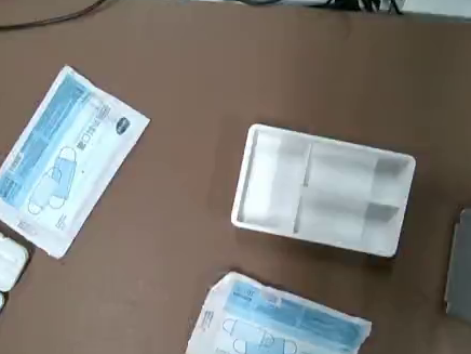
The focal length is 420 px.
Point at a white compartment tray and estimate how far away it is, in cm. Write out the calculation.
Pixel: (309, 187)
Edges: (240, 174), (406, 207)
Size in pixels = √((406 - 240)² + (207 - 174)²) = 169 px
Physical size ≈ 23.6 cm
Depth = focal length · physical size / size in pixels = 420 · 23.6 / 169 = 58.7 cm
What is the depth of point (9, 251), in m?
0.614
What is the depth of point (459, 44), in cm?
60.0
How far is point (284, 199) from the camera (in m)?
0.611
